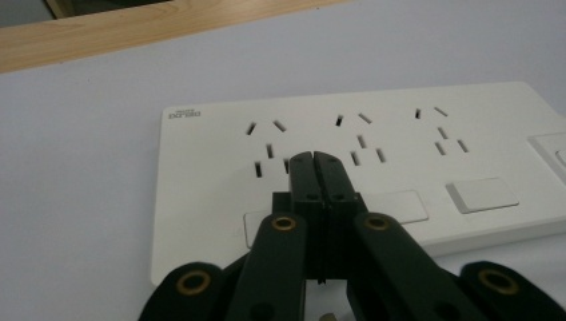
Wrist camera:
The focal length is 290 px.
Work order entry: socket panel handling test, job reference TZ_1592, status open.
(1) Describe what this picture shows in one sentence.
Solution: A black robotic gripper is held over a white panel of power sockets and switches lying on a pale surface, with a strip of light wood behind it.
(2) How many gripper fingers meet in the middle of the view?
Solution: Two fingers
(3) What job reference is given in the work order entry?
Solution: The job reference is TZ_1592.
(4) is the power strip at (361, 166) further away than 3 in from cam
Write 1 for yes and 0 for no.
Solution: 1
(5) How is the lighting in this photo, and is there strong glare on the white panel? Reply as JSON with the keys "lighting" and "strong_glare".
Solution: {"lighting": "soft and rather dim", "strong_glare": false}
